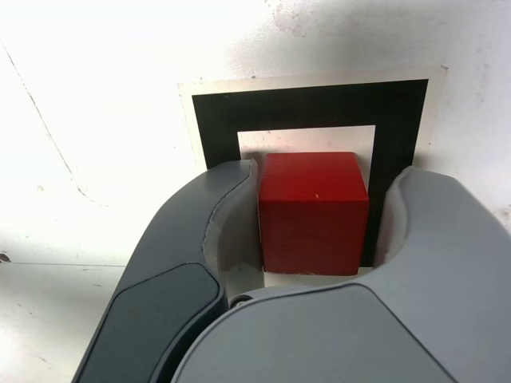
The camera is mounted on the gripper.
The red cube at (313, 209) lies at roughly 115 mm from the camera.
To grasp the red cube at (313, 209), the gripper must open about 40 mm.
